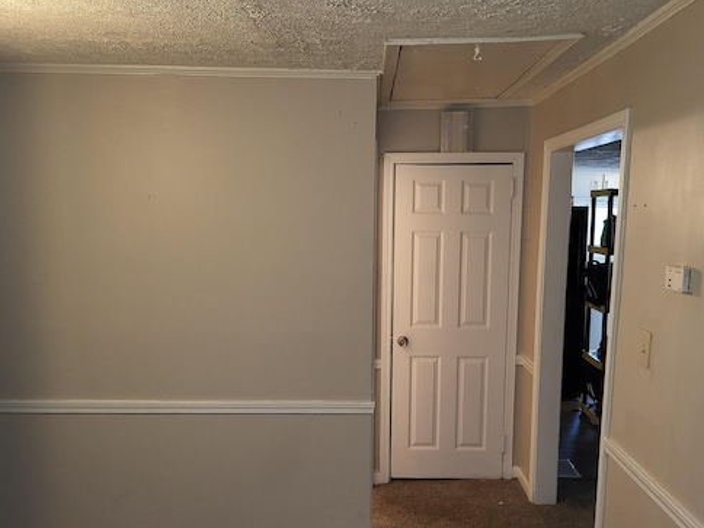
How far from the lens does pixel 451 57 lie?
2.13 meters

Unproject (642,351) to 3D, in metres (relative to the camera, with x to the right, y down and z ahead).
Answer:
(1.00, 0.30, 1.67)

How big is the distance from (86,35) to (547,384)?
2784mm

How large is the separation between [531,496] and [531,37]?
8.28 feet

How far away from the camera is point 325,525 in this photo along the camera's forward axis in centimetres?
245

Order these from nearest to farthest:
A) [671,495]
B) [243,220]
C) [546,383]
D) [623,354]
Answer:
[671,495] < [623,354] < [243,220] < [546,383]

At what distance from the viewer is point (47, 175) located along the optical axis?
2387 millimetres

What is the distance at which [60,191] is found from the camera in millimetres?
2390

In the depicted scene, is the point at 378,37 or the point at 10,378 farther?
the point at 10,378

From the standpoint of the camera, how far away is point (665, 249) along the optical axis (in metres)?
1.55

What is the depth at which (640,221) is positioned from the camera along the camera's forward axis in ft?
5.58

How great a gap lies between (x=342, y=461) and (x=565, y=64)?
2.11 meters

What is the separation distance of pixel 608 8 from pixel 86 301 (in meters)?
2.42

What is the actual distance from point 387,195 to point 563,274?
1137 mm

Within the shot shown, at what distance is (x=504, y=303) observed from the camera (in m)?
3.12

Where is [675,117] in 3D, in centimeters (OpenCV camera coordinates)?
(100, -45, 151)

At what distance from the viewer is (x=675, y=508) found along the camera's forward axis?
4.71 ft

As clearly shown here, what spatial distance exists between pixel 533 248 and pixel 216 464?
212 cm

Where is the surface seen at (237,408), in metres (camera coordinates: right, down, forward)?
(-0.54, 0.69, 2.41)

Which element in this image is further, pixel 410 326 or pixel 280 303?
pixel 410 326

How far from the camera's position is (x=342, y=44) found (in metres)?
1.98

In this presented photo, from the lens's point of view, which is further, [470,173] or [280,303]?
[470,173]

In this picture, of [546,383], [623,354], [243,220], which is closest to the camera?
[623,354]
